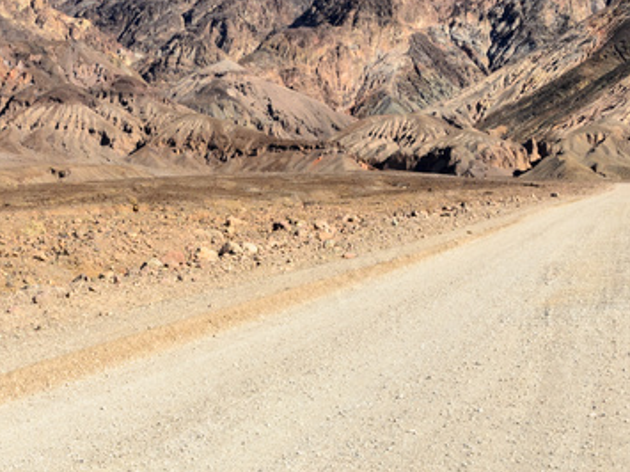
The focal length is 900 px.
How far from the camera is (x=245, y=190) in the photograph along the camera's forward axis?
205ft

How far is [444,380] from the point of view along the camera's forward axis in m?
8.60

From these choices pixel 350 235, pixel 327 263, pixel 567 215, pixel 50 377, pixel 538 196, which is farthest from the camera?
pixel 538 196

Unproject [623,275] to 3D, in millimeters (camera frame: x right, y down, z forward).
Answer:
(5373, 710, 16453)

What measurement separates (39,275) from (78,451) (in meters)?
10.3

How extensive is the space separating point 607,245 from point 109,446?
59.6ft

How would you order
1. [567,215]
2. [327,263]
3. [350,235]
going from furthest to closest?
[567,215], [350,235], [327,263]

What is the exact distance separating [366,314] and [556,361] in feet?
10.7

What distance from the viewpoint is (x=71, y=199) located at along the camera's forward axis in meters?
48.4

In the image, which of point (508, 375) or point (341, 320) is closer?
point (508, 375)

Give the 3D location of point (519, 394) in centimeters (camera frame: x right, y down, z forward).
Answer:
(176, 140, 810)

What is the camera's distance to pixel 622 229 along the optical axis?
27.4 meters

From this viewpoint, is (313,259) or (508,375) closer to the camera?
(508,375)

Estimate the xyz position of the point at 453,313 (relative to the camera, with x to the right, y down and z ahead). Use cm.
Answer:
(184, 105, 1245)

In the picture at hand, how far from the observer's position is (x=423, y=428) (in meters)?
7.03

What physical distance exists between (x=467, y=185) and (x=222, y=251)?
2248 inches

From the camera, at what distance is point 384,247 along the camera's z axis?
21.5 meters

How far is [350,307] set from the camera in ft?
42.0

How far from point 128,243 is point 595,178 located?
2719 inches

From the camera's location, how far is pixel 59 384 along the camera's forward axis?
26.5 feet

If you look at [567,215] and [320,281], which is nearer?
[320,281]

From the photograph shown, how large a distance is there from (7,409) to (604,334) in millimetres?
7007

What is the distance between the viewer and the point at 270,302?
509 inches
